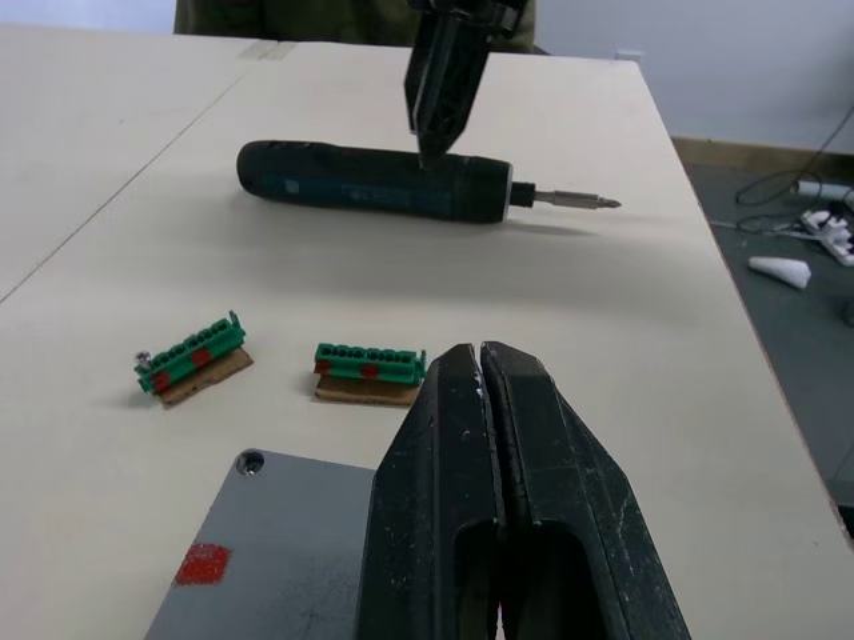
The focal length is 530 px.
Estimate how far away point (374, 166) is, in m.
0.30
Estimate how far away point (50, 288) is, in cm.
27.1
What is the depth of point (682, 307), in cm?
26.6
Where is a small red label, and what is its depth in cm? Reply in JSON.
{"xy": [206, 560], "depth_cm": 12.1}
